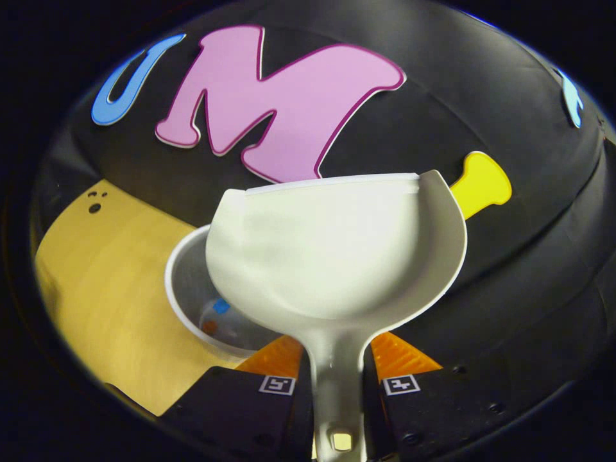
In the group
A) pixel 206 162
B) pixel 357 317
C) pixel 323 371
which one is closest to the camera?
pixel 323 371

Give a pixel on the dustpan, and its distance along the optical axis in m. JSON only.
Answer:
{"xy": [336, 250], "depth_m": 0.167}

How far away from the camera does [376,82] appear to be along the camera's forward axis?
149 mm

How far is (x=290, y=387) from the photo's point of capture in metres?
0.061

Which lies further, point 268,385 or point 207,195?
point 207,195

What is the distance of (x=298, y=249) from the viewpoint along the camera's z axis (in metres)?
0.174

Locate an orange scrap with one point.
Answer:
[210, 326]

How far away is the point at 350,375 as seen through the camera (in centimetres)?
7.9

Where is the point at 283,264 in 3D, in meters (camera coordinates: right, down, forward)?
(-0.021, 0.032, 0.172)

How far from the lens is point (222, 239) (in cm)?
17.4

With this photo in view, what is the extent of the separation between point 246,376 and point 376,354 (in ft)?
0.229

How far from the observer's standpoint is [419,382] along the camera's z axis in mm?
52

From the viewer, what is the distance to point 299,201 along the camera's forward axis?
0.609 feet

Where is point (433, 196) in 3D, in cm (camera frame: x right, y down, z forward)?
(11.0, -3.7, 15.5)

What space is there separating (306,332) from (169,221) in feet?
1.440

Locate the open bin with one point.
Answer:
(195, 301)

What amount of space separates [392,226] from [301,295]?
10.0 cm

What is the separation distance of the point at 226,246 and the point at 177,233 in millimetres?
311

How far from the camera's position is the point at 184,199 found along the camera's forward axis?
329 millimetres
